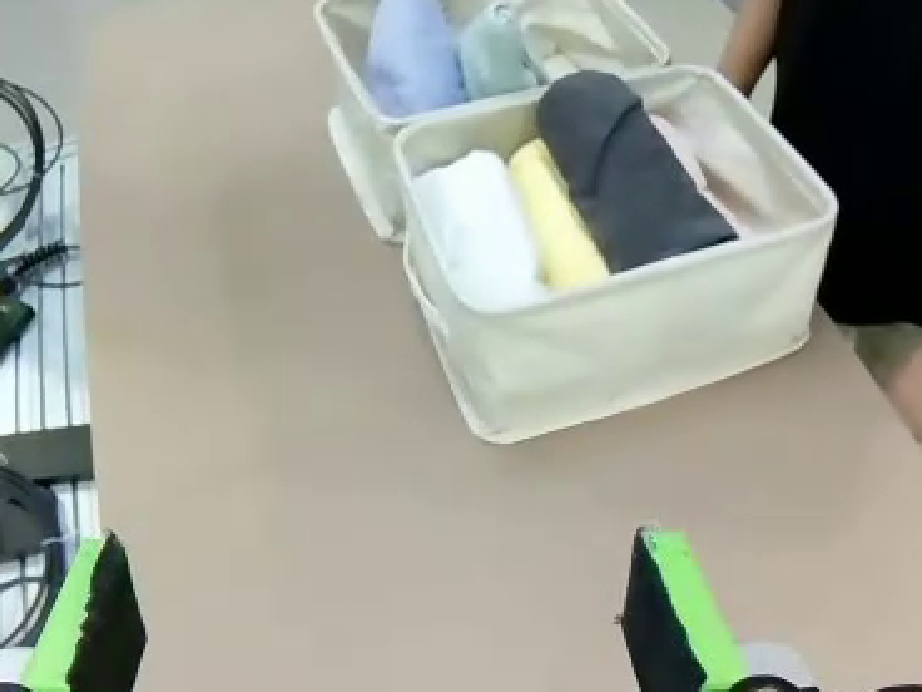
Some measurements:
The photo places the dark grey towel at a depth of 617 mm.
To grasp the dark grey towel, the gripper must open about 79 mm.
